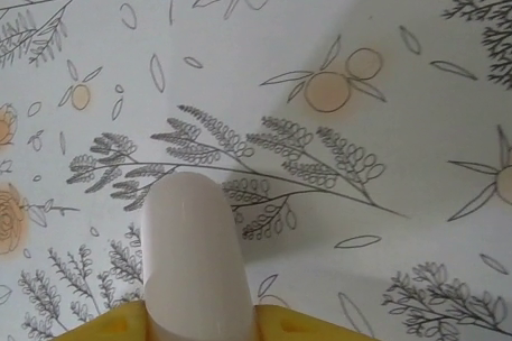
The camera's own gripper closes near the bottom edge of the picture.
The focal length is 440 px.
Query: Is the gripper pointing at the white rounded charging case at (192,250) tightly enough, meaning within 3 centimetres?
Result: yes
